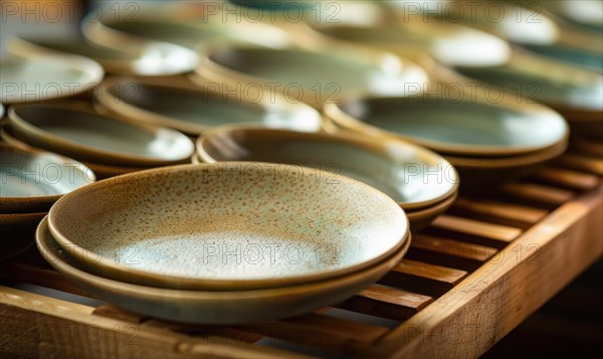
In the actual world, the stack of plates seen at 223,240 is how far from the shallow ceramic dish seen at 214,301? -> About 5.9 inches.
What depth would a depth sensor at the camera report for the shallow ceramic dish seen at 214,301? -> It's about 31.5 inches away.
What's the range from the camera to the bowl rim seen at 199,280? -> Roughly 31.6 inches.
